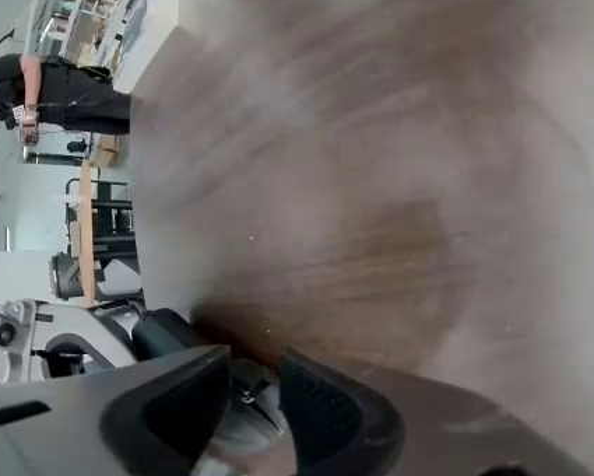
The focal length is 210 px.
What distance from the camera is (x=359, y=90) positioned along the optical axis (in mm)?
103

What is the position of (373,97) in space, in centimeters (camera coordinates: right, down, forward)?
(4.2, -7.2, 10.0)

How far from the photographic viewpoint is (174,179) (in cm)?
19.5

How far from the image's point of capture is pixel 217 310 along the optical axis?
0.547 ft

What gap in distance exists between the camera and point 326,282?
0.118m

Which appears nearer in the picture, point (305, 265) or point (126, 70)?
point (305, 265)

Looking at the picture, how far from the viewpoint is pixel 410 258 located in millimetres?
97

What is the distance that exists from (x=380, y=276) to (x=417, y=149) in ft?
0.205

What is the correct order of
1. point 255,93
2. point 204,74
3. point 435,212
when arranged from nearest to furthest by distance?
point 435,212 → point 255,93 → point 204,74

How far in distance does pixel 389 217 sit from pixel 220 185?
12.3cm

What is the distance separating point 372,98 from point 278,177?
0.227ft

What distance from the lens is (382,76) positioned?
0.097 metres

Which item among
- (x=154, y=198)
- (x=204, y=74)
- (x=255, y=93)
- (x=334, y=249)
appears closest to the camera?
(x=334, y=249)

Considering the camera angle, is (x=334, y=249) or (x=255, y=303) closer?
(x=334, y=249)

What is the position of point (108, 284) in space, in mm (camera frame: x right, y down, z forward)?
(-1600, 402, 1340)

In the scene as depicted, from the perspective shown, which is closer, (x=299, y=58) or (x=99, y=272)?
(x=299, y=58)

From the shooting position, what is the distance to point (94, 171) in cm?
245.4

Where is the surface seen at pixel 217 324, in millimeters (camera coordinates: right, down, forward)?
(-68, 76, 167)

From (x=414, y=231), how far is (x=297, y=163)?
74 mm

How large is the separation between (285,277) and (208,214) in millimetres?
88

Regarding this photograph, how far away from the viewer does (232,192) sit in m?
0.152

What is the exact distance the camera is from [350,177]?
110mm

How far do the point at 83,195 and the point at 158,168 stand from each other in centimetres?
123.2
